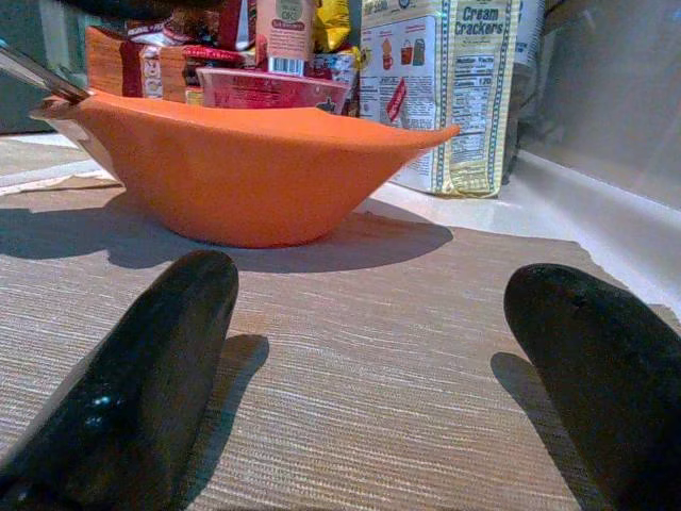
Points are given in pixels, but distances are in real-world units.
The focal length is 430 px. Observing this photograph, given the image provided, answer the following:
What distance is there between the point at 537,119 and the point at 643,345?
47.6cm

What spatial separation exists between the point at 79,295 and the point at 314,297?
78 mm

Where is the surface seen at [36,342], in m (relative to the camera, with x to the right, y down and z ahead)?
(-0.082, 0.025, 0.114)

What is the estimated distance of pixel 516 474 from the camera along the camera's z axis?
0.283ft

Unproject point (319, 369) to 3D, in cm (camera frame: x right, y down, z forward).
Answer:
(-0.6, 3.2, 11.4)

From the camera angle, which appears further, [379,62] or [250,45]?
[250,45]

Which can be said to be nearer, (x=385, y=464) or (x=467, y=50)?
(x=385, y=464)

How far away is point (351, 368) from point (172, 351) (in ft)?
0.196

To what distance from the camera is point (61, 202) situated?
0.239 meters

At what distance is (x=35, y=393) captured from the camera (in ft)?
0.315

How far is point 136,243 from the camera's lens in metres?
0.189

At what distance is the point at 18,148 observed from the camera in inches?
15.10

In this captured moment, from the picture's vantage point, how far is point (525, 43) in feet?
1.293

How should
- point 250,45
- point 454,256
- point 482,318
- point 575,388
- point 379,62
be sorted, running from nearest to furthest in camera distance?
point 575,388 → point 482,318 → point 454,256 → point 379,62 → point 250,45

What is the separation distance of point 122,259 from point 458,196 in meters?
0.275

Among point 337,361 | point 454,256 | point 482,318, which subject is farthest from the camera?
point 454,256

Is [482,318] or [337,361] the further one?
[482,318]

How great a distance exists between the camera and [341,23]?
1.453ft

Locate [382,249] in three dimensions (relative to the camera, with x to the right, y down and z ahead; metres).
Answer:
(0.020, 0.000, 0.212)

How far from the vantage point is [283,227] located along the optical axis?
0.582 ft

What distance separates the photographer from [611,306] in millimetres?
74

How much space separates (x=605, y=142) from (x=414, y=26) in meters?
0.167

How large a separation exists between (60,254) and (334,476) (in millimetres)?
147
